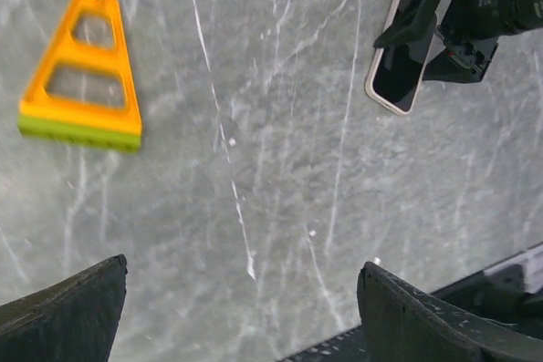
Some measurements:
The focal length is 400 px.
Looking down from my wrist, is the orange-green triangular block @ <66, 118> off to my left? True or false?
True.
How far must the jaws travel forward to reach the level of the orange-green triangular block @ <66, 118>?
188 millimetres.
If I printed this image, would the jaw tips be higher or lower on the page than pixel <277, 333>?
Higher.
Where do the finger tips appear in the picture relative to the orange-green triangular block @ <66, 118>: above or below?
Below.
